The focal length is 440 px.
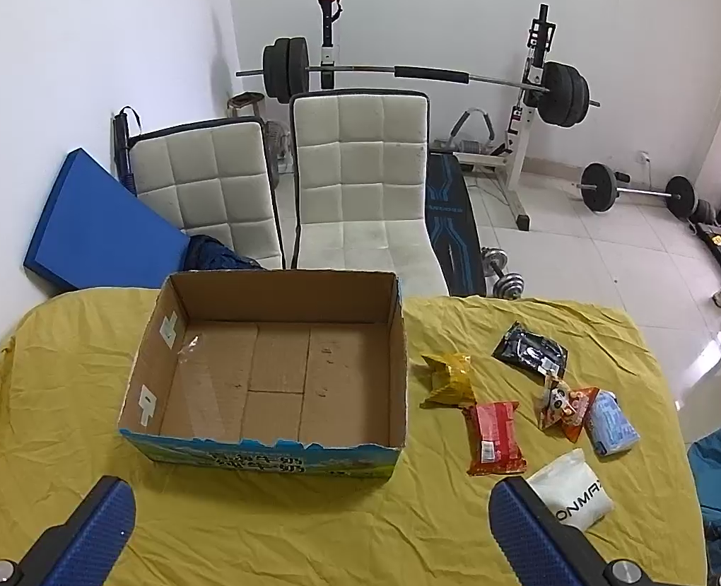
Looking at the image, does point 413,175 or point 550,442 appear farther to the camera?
point 413,175

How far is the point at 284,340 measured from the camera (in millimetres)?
649

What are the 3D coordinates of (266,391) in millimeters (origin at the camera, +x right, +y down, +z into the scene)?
(-132, 138, 593)

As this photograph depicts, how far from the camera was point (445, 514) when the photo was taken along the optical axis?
48.9 centimetres

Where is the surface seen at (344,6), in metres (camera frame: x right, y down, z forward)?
(-0.031, -1.441, 1.826)

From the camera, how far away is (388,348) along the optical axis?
635 mm

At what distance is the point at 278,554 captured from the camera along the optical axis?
1.458 ft

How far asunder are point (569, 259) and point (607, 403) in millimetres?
1612

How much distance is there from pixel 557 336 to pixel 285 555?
547 millimetres

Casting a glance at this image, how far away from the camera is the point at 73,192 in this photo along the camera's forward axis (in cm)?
74.4

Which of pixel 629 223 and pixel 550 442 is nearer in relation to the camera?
pixel 550 442

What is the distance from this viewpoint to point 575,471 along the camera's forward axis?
0.48 meters

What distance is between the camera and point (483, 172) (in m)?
2.48

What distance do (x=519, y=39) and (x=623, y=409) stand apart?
2067mm

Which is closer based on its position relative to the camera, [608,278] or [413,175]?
[413,175]

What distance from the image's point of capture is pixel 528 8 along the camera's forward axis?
5.832ft

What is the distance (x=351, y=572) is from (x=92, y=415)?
1.424ft
